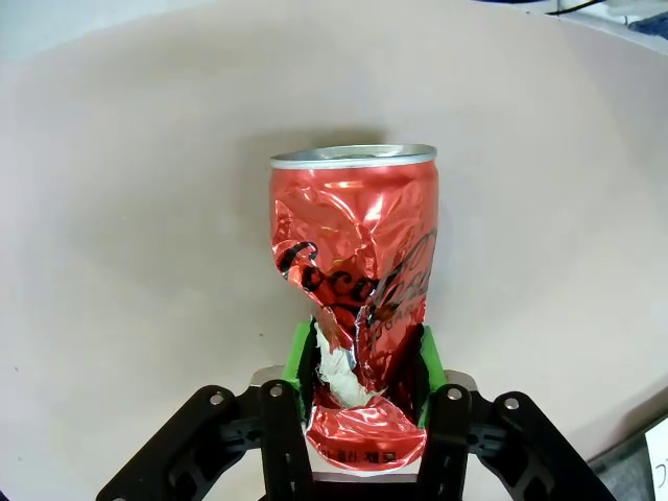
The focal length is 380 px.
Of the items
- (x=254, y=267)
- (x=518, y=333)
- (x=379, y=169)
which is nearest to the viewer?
(x=379, y=169)

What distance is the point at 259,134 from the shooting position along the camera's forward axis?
0.133 m

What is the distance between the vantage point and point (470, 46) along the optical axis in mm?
130

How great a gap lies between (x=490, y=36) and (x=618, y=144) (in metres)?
0.095

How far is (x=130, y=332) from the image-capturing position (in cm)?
15.3

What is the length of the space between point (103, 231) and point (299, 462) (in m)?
0.118

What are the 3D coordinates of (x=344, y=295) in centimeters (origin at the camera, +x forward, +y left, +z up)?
(10.8, -0.3, -1.1)

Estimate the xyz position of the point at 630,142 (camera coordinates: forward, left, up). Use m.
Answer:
(0.155, -0.163, 0.062)

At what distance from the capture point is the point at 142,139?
0.126 meters

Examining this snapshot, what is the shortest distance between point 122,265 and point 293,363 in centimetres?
8.4

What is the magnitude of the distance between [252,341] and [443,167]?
0.111 m

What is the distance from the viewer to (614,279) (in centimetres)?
18.6

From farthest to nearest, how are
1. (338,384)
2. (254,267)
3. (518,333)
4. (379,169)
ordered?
1. (518,333)
2. (254,267)
3. (338,384)
4. (379,169)

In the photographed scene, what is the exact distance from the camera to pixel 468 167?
0.149 meters

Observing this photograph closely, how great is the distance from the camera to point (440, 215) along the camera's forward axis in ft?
0.509

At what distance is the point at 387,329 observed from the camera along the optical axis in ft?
0.390

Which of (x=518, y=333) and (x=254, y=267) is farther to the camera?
(x=518, y=333)

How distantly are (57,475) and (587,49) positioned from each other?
41.2cm

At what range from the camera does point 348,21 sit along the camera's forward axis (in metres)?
0.122

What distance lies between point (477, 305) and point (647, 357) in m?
0.203

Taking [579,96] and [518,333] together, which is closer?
[579,96]

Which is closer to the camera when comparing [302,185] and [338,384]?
[302,185]

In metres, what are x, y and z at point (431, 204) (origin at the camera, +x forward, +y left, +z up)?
(0.113, -0.030, 0.016)
